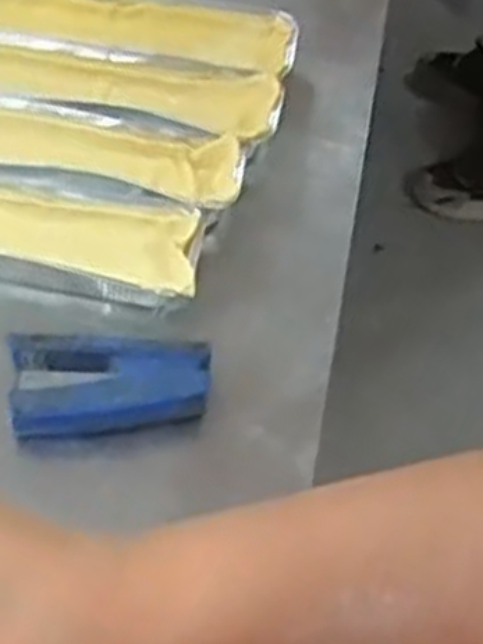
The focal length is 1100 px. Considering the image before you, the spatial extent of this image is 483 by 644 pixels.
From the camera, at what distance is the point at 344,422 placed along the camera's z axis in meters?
1.65

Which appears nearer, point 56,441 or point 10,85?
point 56,441

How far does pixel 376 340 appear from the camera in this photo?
1598mm

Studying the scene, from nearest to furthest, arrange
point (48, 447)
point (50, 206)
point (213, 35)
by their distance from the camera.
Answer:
point (48, 447) → point (50, 206) → point (213, 35)

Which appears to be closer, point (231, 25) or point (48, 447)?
point (48, 447)

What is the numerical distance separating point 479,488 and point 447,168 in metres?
1.45

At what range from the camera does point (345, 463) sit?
1648mm

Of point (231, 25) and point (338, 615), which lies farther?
point (231, 25)

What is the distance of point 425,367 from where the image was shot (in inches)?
62.95

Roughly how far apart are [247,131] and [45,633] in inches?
19.65

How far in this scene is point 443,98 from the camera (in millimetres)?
1925

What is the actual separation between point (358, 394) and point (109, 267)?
95.0 centimetres

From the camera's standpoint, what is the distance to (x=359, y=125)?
79.4 centimetres

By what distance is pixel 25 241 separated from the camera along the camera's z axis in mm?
729

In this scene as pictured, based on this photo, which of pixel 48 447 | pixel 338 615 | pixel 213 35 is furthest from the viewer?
pixel 213 35

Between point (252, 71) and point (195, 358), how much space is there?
253 mm

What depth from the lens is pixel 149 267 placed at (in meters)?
0.72

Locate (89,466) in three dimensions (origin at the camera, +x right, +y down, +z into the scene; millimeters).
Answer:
(-87, 82, 640)

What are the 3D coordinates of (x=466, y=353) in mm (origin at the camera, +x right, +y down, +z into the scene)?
(322, 44, 1588)

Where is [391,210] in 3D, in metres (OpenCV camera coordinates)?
(0.247, -0.184, 1.803)

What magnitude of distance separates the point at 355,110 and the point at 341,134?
0.03 meters

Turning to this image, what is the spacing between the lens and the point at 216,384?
67.0 centimetres

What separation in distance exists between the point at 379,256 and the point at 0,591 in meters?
1.47
